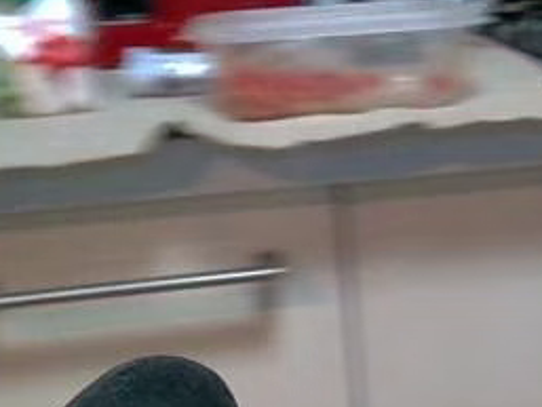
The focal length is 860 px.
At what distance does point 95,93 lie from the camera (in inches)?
24.57

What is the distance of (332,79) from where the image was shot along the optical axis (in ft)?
1.809

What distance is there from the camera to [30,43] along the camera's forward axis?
0.613m

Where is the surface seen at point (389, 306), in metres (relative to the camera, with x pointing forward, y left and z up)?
(0.582, -0.081, -0.071)

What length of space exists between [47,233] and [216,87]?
0.137 m

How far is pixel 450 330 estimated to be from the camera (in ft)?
1.928

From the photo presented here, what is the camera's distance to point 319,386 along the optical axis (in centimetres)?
59.9

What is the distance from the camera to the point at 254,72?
54.6 centimetres

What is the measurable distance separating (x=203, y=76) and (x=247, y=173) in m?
0.145

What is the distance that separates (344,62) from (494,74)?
0.426 ft

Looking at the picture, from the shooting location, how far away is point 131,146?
1.693ft

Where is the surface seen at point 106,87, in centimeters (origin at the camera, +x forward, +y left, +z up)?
(69.1, 12.0, 8.4)

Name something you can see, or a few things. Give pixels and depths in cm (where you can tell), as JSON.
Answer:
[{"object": "clear container", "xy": [342, 53]}, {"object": "counter", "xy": [254, 138], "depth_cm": 51.5}]

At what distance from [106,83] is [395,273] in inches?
11.17

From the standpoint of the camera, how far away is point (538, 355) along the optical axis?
593mm
